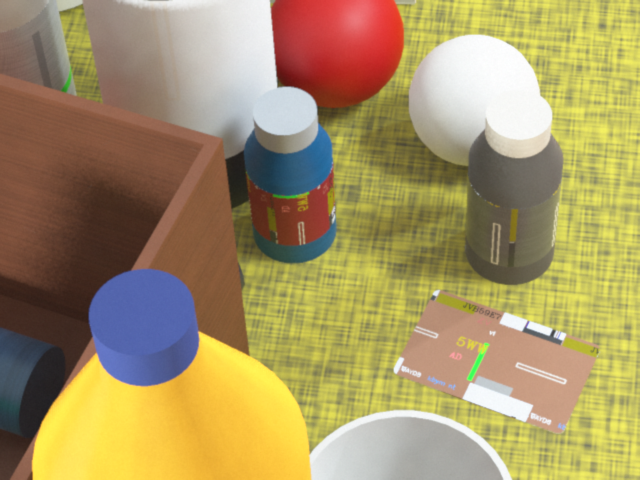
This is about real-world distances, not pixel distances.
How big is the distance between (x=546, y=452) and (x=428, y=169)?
0.582 feet

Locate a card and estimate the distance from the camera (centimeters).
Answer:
(498, 361), 87.6 centimeters

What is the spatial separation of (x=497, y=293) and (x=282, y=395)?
0.333 m

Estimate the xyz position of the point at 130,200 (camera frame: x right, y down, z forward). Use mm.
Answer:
(-82, -17, 797)

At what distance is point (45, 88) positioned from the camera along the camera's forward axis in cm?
76.6

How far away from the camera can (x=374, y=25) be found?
930 mm

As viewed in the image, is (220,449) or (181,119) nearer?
(220,449)

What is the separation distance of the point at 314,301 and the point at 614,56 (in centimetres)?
22.7

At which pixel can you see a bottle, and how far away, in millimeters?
(513,190), 847 millimeters

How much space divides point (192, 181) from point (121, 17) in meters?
0.131

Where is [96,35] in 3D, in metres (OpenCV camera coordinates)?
(-0.105, -0.096, 0.860)

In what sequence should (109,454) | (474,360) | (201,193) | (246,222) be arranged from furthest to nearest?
(246,222) → (474,360) → (201,193) → (109,454)

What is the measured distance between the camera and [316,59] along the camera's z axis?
3.045 ft

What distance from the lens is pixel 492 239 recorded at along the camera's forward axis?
2.885 ft

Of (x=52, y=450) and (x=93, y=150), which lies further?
(x=93, y=150)

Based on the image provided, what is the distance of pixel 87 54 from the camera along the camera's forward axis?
101.1 cm

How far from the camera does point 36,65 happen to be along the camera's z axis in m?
0.921

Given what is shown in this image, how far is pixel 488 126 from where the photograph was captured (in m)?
0.836

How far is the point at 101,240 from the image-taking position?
32.77 inches
